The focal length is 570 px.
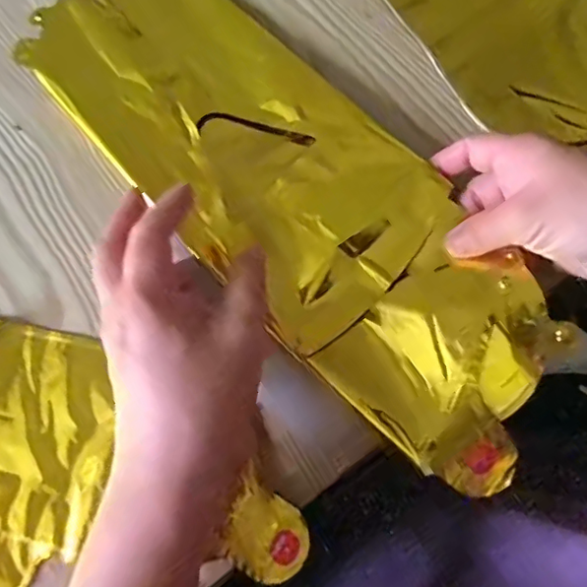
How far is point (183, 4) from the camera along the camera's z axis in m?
0.381

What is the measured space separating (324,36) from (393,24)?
1.93 inches

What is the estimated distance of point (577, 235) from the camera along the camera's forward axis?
0.275m

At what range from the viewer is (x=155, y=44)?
1.234ft

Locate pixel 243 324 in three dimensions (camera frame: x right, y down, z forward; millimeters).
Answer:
(-22, 13, 258)

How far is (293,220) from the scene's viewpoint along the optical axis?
0.344 metres

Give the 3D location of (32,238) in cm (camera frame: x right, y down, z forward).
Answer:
(-15.9, -3.4, 35.7)

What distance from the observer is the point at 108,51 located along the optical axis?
0.373 meters

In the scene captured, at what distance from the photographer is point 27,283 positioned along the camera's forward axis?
35.0 cm

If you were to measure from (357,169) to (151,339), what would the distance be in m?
0.166

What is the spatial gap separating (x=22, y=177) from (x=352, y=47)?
233 mm

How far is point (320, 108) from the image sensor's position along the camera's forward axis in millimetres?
353

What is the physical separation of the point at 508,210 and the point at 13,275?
0.943 ft

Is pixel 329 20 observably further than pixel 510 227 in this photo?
Yes

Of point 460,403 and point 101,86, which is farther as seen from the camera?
point 101,86

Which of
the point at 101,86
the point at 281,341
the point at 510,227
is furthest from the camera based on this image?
the point at 101,86

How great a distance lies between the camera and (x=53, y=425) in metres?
0.328

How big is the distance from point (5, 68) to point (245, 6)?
166mm

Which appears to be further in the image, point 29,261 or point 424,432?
point 29,261

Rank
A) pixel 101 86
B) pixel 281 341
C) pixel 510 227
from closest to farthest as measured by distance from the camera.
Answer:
pixel 510 227
pixel 281 341
pixel 101 86

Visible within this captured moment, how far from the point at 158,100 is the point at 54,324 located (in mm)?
153

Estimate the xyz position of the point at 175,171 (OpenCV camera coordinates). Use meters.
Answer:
(-0.073, -0.077, 0.357)

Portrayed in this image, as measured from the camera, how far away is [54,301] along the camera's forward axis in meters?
0.346
